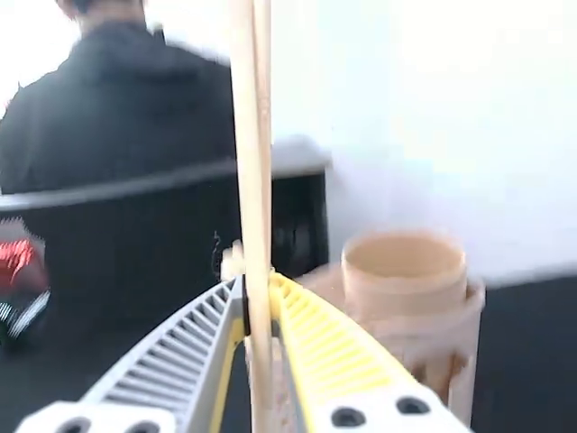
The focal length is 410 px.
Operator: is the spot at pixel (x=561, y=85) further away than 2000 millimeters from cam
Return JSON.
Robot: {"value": false}
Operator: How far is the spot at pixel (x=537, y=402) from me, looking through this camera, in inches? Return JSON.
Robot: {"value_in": 14.8}
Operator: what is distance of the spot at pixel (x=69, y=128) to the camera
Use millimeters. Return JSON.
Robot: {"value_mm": 586}
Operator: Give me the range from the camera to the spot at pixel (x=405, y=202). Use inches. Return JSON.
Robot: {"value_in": 48.7}
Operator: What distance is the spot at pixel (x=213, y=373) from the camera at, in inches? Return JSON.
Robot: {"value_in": 3.5}
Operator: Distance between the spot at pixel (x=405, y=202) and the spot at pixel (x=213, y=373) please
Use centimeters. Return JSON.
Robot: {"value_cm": 121.7}
